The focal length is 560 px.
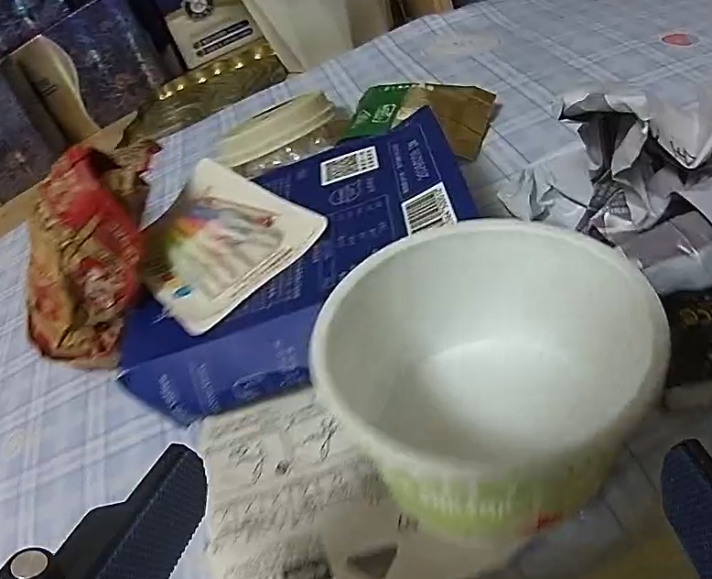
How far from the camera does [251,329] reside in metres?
0.197

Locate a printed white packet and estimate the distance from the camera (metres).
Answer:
(296, 499), 0.174 metres

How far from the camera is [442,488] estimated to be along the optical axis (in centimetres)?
11.4

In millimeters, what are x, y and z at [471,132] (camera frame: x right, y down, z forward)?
(66, -91, 314)

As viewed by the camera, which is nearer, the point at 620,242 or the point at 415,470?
the point at 415,470

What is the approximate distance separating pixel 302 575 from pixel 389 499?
0.036 metres

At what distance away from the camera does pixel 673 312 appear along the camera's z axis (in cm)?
17.6

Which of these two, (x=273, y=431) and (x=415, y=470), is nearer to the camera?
(x=415, y=470)

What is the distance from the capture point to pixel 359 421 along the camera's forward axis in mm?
119

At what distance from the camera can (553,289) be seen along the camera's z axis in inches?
5.98

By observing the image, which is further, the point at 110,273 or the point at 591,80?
the point at 591,80

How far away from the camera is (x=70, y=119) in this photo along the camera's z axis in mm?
665

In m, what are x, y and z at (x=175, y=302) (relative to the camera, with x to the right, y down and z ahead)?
(-0.073, 0.005, 0.220)

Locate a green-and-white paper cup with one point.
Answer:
(486,363)

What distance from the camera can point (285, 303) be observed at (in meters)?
0.199

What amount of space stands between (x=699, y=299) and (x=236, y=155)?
0.914 feet

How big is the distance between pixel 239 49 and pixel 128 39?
15.5cm

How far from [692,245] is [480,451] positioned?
0.090m

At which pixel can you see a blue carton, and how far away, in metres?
(293, 278), 0.209 metres

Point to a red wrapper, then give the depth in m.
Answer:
(84,261), 0.234 m

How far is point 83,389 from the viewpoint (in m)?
0.286
